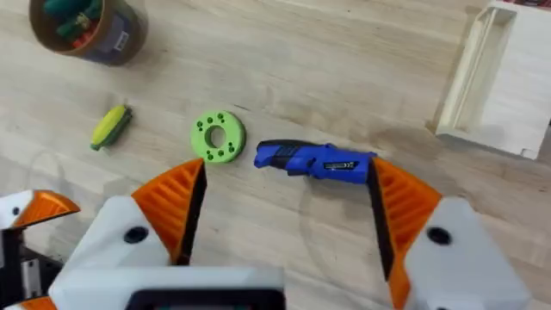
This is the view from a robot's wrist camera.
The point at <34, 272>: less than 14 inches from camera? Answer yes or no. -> No.
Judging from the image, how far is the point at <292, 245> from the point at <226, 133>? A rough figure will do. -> About 8 inches.
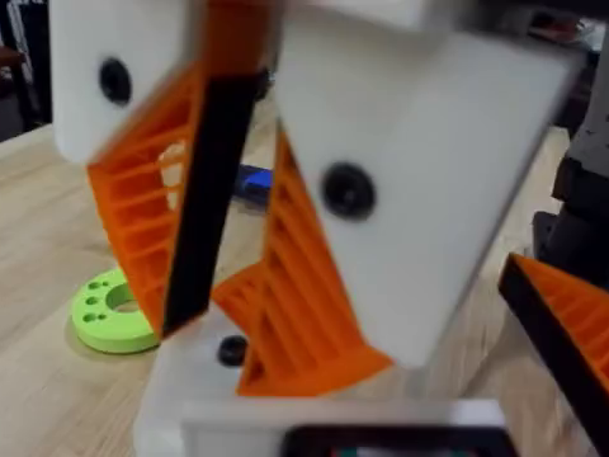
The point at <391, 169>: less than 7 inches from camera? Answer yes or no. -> Yes.
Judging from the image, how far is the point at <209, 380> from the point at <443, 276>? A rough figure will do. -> About 3 inches.
